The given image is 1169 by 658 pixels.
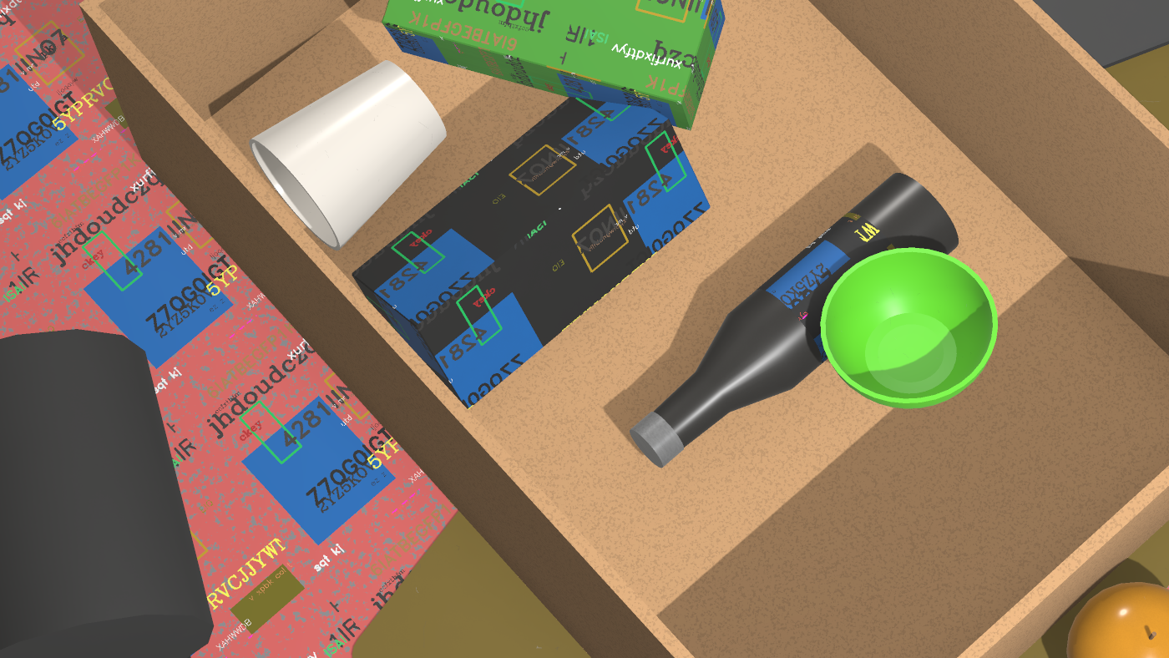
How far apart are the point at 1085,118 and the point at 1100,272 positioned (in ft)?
0.52

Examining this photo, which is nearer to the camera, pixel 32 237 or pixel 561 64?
pixel 561 64

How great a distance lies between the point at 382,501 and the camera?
5.348 ft

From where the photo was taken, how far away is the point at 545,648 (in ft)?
5.24

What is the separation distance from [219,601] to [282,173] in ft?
0.90

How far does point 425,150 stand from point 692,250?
0.587 feet

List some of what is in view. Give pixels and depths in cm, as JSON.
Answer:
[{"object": "bowl", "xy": [909, 327], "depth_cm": 161.3}, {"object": "cup", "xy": [350, 150], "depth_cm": 161.7}]

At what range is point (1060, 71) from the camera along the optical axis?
1.51 metres

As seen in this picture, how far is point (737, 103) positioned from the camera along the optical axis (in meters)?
1.71

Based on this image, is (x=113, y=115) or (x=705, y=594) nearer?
(x=705, y=594)

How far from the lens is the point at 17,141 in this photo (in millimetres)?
1711

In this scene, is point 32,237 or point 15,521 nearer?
point 15,521

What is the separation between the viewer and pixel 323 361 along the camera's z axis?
1.66 meters

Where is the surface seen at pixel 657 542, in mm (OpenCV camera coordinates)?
(44, 129, 1616)

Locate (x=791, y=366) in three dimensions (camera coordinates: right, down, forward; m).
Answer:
(0.124, 0.023, 1.602)

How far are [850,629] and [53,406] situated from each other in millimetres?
713

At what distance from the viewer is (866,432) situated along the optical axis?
5.377 feet

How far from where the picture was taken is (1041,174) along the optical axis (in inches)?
63.99
